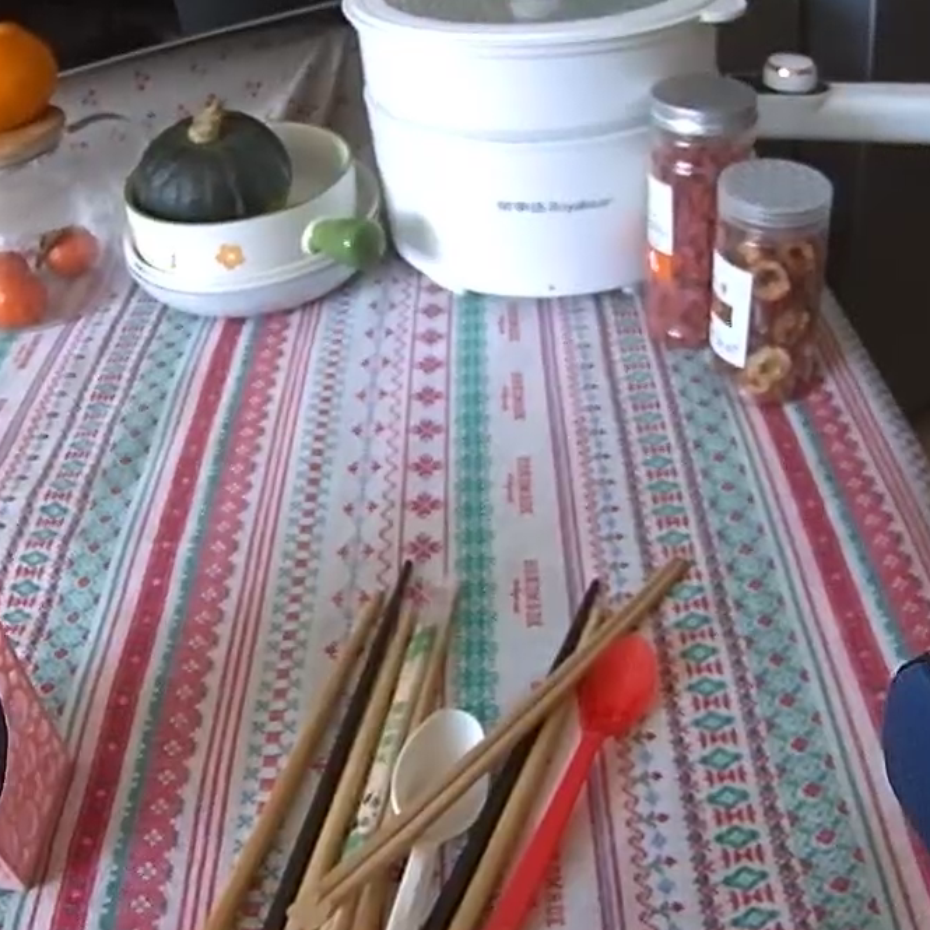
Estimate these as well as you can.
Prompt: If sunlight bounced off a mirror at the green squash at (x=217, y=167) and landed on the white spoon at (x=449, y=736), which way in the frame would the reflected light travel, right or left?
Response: Right

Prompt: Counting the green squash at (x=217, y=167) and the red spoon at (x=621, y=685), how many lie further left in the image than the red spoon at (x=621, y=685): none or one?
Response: One

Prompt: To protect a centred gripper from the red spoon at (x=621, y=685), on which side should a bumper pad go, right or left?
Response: Right

